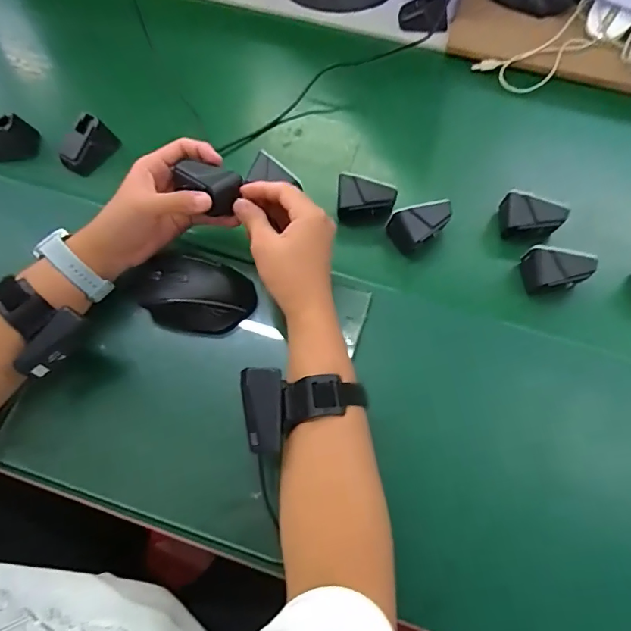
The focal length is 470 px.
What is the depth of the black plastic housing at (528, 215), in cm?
52.5
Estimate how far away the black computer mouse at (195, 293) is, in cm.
48.2
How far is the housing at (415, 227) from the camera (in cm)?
51.7
